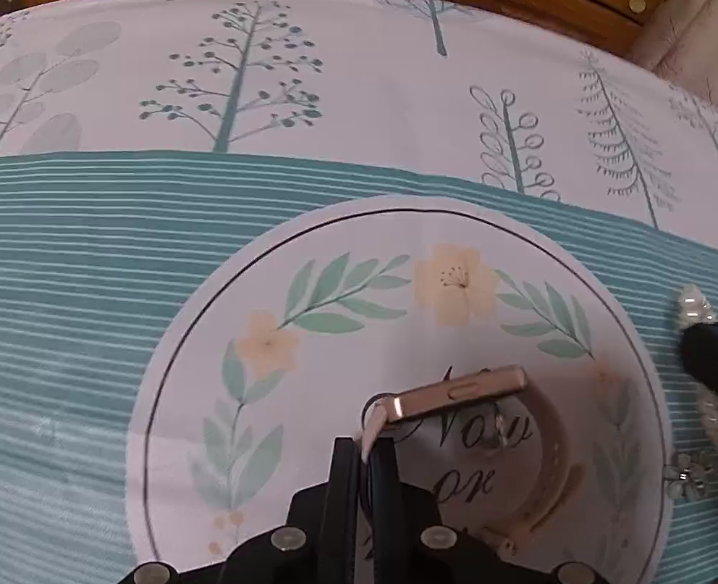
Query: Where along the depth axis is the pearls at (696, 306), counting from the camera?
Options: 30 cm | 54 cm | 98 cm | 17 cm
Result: 17 cm
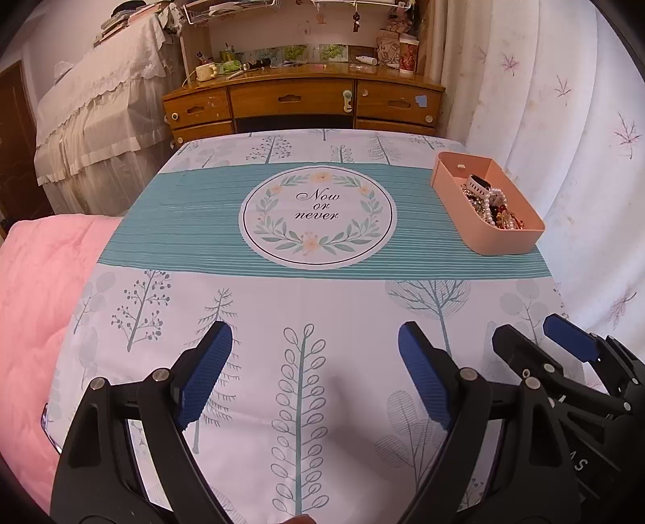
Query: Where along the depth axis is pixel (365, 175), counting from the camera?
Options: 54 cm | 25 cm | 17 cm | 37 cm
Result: 37 cm
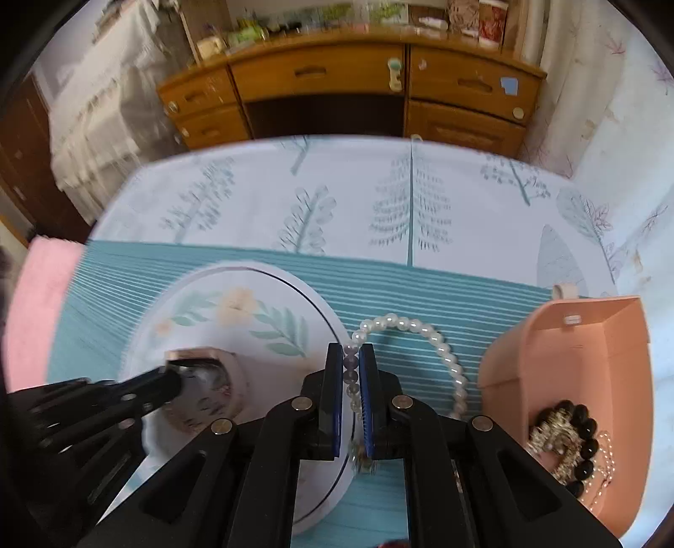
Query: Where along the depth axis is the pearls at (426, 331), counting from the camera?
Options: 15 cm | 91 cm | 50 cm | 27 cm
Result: 15 cm
